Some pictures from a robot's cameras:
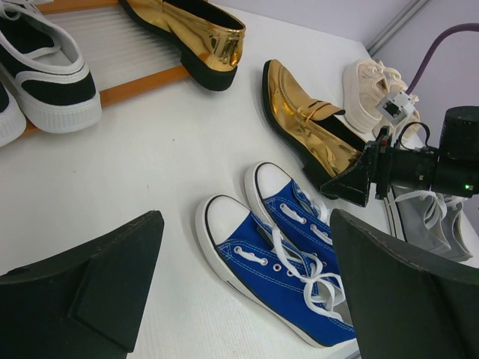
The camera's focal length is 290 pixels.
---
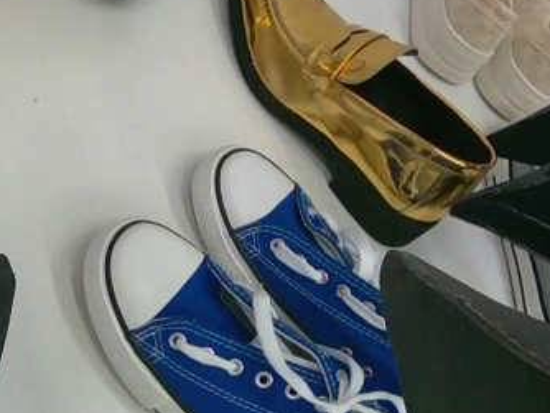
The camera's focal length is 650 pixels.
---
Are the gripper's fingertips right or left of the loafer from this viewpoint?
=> left
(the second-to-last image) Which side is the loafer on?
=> right
